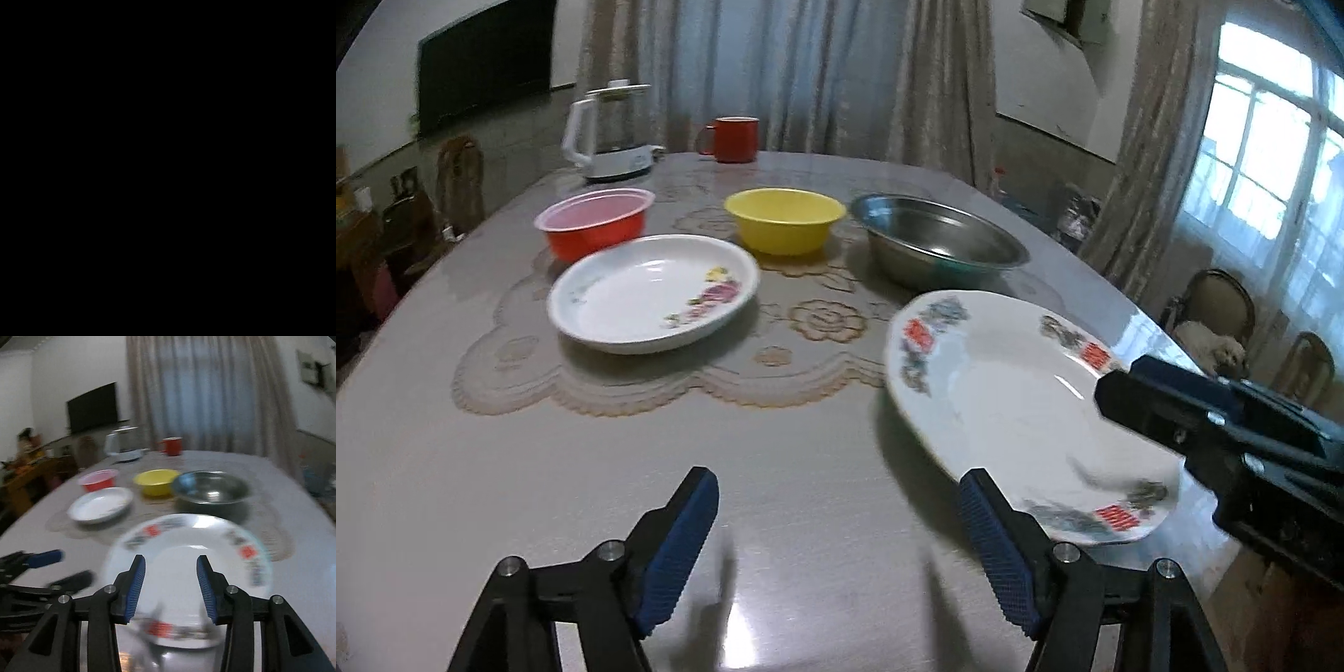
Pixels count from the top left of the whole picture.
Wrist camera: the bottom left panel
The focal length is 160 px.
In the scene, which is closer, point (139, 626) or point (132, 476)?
point (139, 626)

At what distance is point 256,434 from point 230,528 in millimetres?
1816

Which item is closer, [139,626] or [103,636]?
[103,636]

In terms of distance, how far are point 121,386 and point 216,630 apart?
8.013 feet

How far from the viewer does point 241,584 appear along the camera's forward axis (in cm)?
15.2

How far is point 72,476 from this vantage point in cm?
233.6

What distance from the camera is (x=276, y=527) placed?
27.3 cm

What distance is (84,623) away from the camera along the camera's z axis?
0.14 m

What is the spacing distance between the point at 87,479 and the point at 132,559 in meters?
0.38

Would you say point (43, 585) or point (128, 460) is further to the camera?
point (128, 460)

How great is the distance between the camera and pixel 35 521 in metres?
0.36

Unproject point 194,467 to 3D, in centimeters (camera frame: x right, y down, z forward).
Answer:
(10.3, -14.7, 61.4)

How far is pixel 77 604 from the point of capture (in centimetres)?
6.1

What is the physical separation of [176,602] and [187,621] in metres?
0.03

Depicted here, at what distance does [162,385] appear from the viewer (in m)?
1.54

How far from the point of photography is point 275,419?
4.146ft

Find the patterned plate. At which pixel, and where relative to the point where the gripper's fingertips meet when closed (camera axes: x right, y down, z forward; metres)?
[186,540], offset (0.026, 0.010, 0.115)

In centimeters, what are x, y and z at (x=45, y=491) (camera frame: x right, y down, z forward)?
(-240.6, -30.0, 245.3)
